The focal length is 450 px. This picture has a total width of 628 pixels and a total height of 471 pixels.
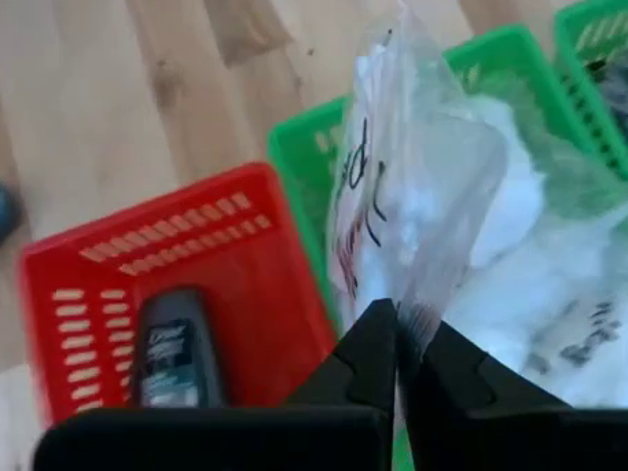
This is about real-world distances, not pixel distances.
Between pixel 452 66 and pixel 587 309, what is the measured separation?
0.344ft

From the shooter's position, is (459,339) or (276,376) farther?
(276,376)

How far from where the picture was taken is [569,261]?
12.7 centimetres

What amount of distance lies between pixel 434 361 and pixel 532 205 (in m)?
0.081

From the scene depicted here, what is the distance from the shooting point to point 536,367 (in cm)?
12.3

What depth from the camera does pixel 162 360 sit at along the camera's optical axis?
0.197 m

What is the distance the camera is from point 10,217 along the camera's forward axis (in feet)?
0.832

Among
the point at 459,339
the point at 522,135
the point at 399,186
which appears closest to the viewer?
the point at 459,339

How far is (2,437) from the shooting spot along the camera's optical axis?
0.786ft

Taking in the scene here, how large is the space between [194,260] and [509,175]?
158 millimetres

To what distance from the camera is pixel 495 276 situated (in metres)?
0.132

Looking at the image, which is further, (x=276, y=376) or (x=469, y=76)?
(x=276, y=376)

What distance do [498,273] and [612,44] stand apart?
5.02 inches

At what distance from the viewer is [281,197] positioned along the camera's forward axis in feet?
0.567

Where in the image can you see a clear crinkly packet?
[429,212]

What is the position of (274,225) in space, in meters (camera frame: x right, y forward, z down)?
(-0.019, 0.222, -0.005)

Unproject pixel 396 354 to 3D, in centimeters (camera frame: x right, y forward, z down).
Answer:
(1.4, 7.6, 2.1)

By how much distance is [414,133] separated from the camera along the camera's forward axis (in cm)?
12.0
